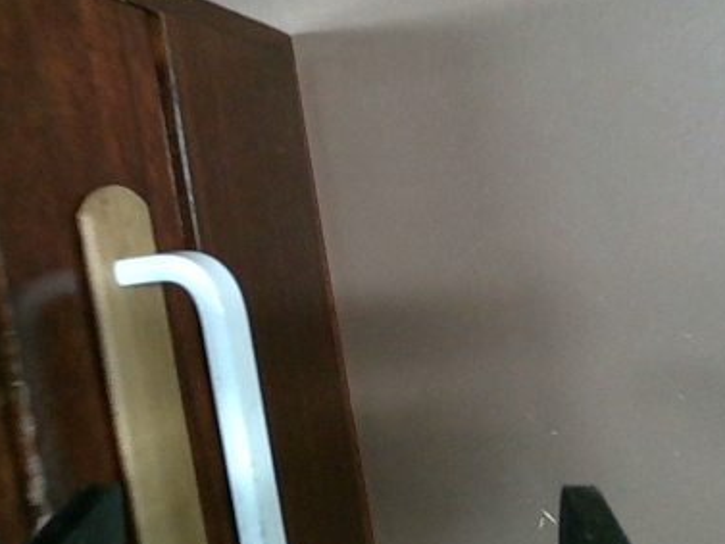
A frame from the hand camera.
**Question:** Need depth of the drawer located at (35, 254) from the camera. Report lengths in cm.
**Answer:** 18.2

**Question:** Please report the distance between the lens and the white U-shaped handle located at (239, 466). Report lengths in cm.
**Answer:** 20.0

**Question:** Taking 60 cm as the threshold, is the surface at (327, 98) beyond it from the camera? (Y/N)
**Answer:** N.

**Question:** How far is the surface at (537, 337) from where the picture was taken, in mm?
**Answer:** 326

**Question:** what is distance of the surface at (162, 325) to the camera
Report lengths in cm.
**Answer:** 21.6

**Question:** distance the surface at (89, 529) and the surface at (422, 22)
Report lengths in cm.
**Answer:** 25.7

